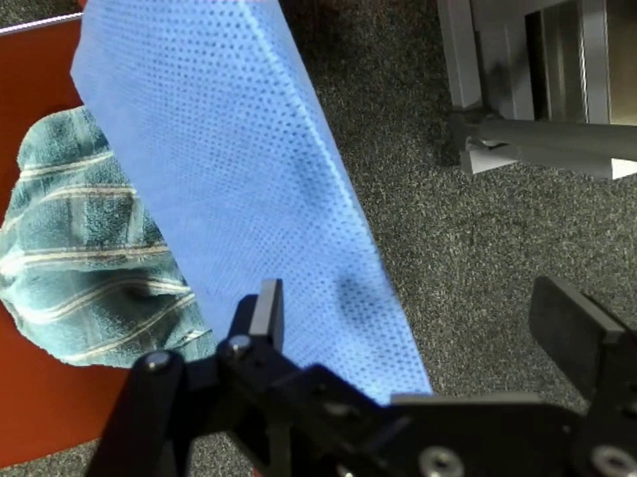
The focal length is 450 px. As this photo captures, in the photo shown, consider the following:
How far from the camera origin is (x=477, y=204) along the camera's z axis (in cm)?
101.9

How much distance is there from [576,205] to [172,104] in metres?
1.089

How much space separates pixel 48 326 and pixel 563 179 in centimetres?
104.1

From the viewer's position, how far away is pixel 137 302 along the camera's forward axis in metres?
0.474

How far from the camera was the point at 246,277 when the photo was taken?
24.6cm

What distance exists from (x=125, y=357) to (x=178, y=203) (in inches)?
10.81

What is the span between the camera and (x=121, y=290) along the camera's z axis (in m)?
0.459

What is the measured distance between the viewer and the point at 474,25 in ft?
2.715

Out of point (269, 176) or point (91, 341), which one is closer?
point (269, 176)

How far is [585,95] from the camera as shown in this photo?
71.7cm

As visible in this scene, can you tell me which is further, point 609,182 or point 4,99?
point 609,182

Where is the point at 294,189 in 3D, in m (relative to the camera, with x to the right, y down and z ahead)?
(-0.009, -0.019, 0.177)

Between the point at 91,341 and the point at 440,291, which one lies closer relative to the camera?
the point at 91,341

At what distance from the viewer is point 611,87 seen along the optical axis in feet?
2.149

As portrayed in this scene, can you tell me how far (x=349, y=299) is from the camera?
190 millimetres

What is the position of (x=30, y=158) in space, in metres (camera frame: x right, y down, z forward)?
(-0.266, -0.075, 0.417)

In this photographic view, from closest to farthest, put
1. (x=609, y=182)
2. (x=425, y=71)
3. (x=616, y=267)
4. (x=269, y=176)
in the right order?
(x=269, y=176) → (x=425, y=71) → (x=609, y=182) → (x=616, y=267)

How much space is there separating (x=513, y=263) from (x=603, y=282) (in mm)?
259

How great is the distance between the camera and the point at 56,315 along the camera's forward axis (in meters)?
0.396

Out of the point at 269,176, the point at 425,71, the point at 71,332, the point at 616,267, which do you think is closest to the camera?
the point at 269,176

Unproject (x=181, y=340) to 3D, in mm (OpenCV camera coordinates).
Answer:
(-153, 115, 507)

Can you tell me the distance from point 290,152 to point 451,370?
108.4cm

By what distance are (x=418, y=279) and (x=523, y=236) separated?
0.877ft
